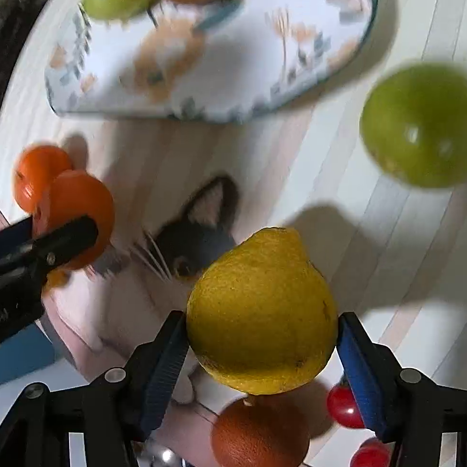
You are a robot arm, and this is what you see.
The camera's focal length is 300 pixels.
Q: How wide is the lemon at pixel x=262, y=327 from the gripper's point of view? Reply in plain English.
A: Measured across, the lemon at pixel x=262, y=327 comes to 0.056 m.
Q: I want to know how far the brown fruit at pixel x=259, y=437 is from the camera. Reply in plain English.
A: From where the picture was taken, the brown fruit at pixel x=259, y=437 is about 0.122 m away.
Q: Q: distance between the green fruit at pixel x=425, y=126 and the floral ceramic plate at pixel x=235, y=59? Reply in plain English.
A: The green fruit at pixel x=425, y=126 and the floral ceramic plate at pixel x=235, y=59 sit about 0.114 m from each other.
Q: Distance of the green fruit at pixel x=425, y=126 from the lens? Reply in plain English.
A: The distance from the camera to the green fruit at pixel x=425, y=126 is 0.087 m.
